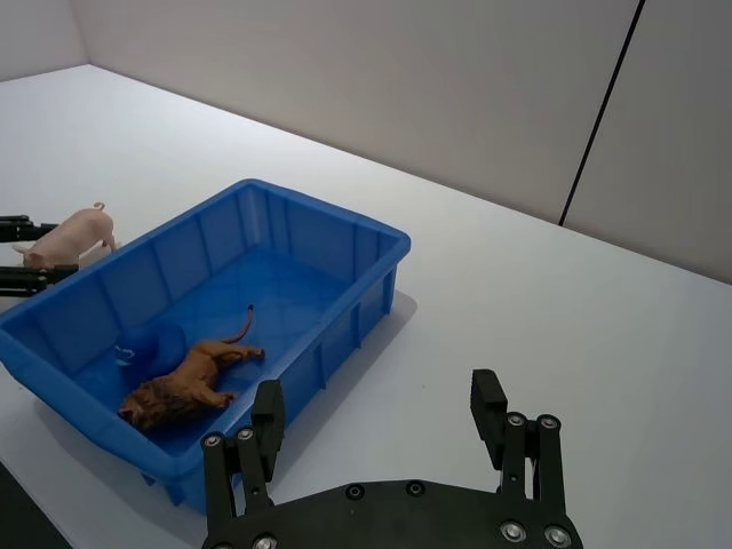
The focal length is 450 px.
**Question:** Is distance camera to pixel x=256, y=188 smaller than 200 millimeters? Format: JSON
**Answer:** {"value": false}

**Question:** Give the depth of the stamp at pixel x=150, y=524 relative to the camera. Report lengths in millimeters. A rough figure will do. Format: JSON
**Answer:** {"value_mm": null}

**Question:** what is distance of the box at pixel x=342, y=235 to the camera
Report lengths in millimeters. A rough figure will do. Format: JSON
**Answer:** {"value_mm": 394}

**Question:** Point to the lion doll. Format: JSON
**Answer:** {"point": [183, 383]}

